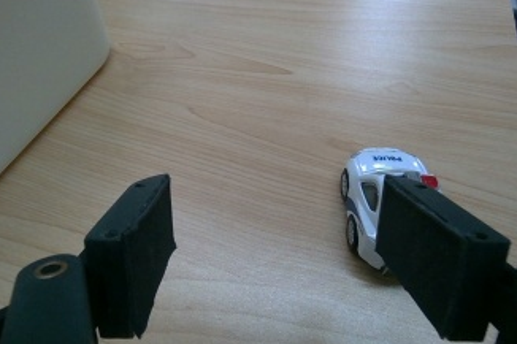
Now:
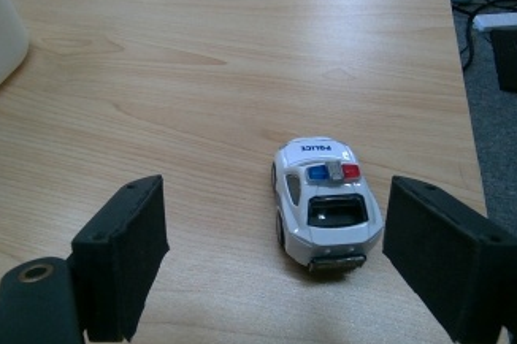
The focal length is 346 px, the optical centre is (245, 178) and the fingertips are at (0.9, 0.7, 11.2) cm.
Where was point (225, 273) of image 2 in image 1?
[298, 271]
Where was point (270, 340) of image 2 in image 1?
[340, 335]
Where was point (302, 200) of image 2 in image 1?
[378, 207]
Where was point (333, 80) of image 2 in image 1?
[397, 93]
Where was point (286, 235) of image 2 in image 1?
[361, 239]
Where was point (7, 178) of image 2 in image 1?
[93, 171]
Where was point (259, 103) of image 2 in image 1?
[325, 113]
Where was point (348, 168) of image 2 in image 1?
[426, 179]
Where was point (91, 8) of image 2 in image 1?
[163, 16]
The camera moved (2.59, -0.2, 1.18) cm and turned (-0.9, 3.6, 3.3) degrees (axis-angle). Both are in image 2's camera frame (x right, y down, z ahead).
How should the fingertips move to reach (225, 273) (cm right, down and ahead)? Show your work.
Match in image 1: (298, 271)
Lens distortion: small
With the camera's turn undone = (298, 271) rotated by (0.9, -3.6, -3.3) degrees = (281, 262)
Shift in x = 281 - 225 = 56 px
Pixels from centre = 281 - 245 = 36 px
Depth = (focal length * move right - pixels from centre * move ahead) / shift = (346 * 2.59 - 36 * 1.18) / 56 = (896.14 - 42.48) / 56 = 853.66 / 56 = 15.2 cm
Right of the camera = (x - centre x) * depth / focal length = (225 - 245) * 15.2 / 346 = -0.9 cm
Down from the camera = (y - centre y) * depth / focal length = (273 - 178) * 15.2 / 346 = 4.2 cm
Offset = (right, down, depth) - fingertips = (-0.9, 4.2, 15.2) - (0.9, 0.7, 11.2) = (-1.8, 3.5, 4.0) cm
Between the fingers? no
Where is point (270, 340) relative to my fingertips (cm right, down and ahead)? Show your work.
Match in image 1: (340, 335)
Lens distortion: small
With the camera's turn undone = (340, 335) rotated by (0.9, -3.6, -3.3) degrees = (325, 321)
Shift in x = 325 - 270 = 55 px
Pixels from centre = 325 - 245 = 80 px
Depth = (focal length * move right - pixels from centre * move ahead) / shift = (346 * 2.59 - 80 * 1.18) / 55 = (896.14 - 94.4) / 55 = 801.74 / 55 = 14.6 cm
Right of the camera = (x - centre x) * depth / focal length = (270 - 245) * 14.6 / 346 = 1.1 cm
Down from the camera = (y - centre y) * depth / focal length = (340 - 178) * 14.6 / 346 = 6.8 cm
Offset = (right, down, depth) - fingertips = (1.1, 6.8, 14.6) - (0.9, 0.7, 11.2) = (0.2, 6.1, 3.4) cm
Between the fingers? no
